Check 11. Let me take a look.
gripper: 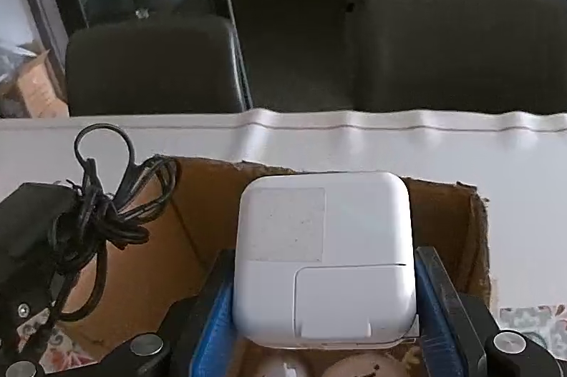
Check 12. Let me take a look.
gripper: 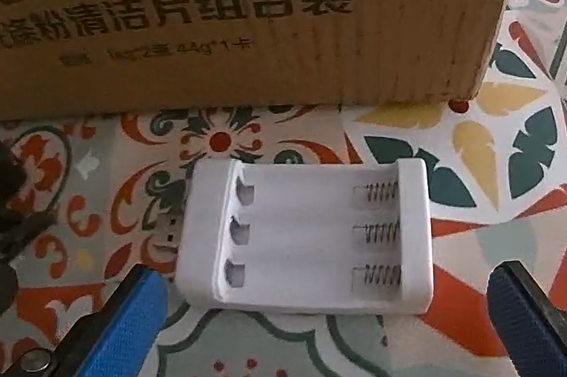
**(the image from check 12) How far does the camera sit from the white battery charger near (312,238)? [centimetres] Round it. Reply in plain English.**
Looks like 13 cm.

